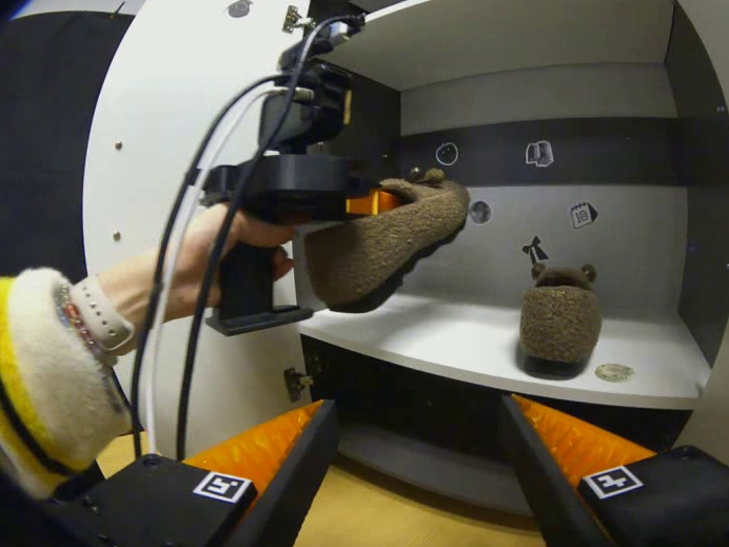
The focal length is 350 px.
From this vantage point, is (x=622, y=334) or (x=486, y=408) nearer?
(x=622, y=334)

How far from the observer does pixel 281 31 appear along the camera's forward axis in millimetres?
348

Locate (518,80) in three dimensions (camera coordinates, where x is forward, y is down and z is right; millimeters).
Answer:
(417, -357, 239)

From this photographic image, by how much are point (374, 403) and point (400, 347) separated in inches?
9.57

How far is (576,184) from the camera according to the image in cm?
40.0

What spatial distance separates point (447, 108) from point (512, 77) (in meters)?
0.14

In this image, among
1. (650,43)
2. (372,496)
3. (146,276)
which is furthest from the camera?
(372,496)

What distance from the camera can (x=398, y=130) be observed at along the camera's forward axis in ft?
1.91

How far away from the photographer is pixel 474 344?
33.8 centimetres

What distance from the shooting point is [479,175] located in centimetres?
50.0

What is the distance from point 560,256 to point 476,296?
0.514ft

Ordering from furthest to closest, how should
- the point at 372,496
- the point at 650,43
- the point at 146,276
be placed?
the point at 372,496 > the point at 650,43 > the point at 146,276

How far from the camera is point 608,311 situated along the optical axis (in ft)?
1.25

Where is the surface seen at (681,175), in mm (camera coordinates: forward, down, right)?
(285, -150, 429)

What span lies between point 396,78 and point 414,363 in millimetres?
536

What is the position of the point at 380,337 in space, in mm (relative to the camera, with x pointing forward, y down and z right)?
(379, 84, 17)

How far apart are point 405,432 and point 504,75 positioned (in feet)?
2.19

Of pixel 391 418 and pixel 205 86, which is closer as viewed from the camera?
pixel 205 86

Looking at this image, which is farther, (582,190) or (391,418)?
(391,418)

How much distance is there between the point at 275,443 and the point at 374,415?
0.43 metres

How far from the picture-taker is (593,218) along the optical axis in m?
0.39

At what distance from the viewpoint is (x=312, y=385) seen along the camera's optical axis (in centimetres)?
46.2

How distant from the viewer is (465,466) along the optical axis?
35.1cm
